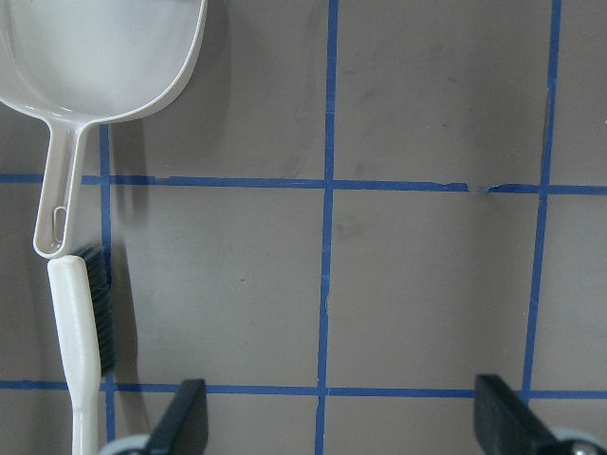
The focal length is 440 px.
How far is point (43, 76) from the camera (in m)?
0.46
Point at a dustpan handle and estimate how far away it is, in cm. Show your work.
Pixel: (53, 234)
Edges: (49, 258), (69, 123)
Span in pixels = sqrt((69 - 49)**2 + (258 - 123)**2) = 136 px
Actual span ~ 13.3 cm
Depth = focal length * actual span / span in pixels = 440 * 13.3 / 136 = 43.0 cm
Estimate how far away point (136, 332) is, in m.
0.50
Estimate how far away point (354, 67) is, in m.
0.46
